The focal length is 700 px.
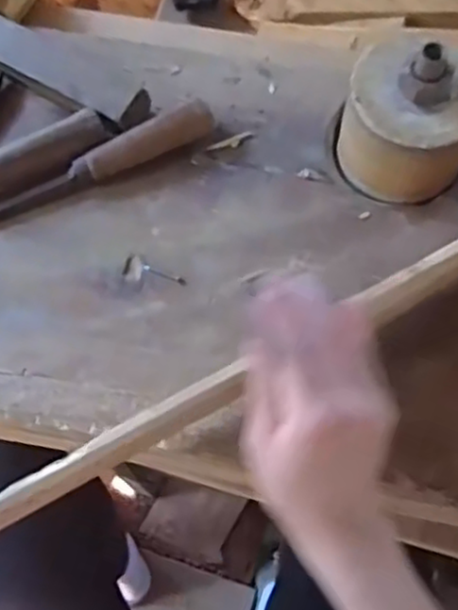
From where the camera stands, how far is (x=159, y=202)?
1.882ft

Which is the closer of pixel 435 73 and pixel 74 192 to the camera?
pixel 435 73

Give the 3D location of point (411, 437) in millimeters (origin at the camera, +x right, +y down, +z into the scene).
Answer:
(129, 95, 494)

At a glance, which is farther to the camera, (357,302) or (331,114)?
(331,114)

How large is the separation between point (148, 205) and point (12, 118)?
14.7 cm

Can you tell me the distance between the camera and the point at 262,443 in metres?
0.423

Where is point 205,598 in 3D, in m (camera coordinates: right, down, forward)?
(-0.039, 0.480, 1.105)

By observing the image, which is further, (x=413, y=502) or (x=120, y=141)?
(x=120, y=141)

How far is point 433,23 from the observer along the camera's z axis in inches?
27.17

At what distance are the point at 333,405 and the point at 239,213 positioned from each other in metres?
0.215

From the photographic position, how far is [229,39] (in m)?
0.665

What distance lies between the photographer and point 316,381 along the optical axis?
16.15 inches

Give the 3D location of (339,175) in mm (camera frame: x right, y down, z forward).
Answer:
(88, -103, 575)

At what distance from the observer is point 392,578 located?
0.434 metres

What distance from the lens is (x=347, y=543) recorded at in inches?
16.66

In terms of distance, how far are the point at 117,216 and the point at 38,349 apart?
0.411 feet

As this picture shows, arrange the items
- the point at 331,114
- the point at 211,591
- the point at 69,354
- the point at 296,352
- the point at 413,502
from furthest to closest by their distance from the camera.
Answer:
the point at 211,591
the point at 331,114
the point at 69,354
the point at 413,502
the point at 296,352

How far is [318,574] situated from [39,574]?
0.341 m

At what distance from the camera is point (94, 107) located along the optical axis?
578 millimetres

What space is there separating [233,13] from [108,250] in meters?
0.351

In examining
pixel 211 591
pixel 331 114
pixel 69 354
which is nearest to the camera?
pixel 69 354

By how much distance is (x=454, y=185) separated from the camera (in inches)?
22.37

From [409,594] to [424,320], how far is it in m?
0.199
